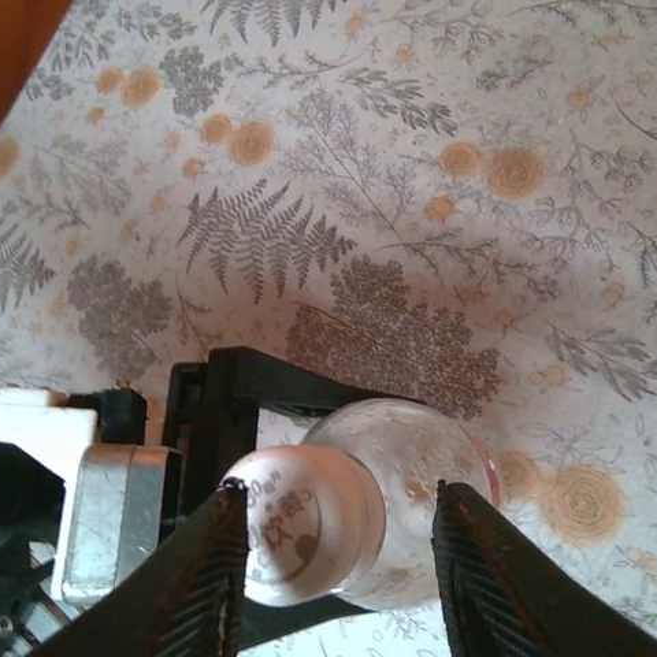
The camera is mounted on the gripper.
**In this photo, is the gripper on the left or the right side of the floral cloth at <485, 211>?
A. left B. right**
A

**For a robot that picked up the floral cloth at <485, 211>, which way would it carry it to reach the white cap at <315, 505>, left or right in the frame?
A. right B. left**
B

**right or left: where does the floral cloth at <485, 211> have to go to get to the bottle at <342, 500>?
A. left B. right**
A

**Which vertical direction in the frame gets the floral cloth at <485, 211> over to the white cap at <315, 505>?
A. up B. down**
B

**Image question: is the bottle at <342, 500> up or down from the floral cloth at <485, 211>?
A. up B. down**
B

